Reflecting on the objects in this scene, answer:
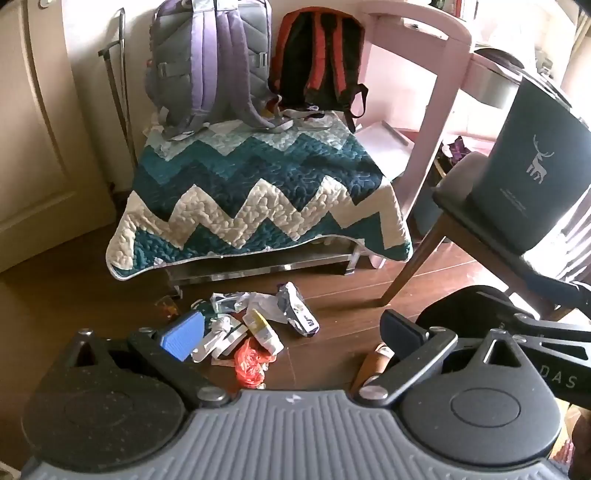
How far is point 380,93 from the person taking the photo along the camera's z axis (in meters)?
0.902

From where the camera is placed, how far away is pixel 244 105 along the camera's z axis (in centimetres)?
59.9

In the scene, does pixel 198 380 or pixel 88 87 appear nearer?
pixel 198 380

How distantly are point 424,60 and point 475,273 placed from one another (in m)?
0.827

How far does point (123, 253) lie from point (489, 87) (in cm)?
81.2

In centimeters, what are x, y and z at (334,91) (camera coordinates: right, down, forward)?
(12.9, -46.5, 74.8)

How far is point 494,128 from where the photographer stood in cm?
112.6

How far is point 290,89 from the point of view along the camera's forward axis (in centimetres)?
72.2

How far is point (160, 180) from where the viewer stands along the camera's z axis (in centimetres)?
54.2

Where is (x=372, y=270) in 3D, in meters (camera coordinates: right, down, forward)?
(0.262, 0.087, 0.887)

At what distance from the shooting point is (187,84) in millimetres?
531

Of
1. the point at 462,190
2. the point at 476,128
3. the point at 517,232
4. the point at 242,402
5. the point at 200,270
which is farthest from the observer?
the point at 476,128

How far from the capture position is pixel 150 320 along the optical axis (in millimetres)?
717

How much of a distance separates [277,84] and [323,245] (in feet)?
1.617

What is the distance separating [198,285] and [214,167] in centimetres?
37.6

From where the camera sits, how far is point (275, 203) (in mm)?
555

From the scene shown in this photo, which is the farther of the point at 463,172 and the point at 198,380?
the point at 463,172

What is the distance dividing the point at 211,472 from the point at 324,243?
777 millimetres

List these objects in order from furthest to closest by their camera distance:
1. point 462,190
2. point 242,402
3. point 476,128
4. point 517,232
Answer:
1. point 476,128
2. point 462,190
3. point 517,232
4. point 242,402

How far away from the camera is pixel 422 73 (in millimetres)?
867

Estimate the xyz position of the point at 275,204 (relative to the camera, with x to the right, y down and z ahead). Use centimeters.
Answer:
(-3.5, -7.9, 55.7)

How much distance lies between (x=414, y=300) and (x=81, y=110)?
124.3cm

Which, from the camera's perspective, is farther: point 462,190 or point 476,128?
point 476,128
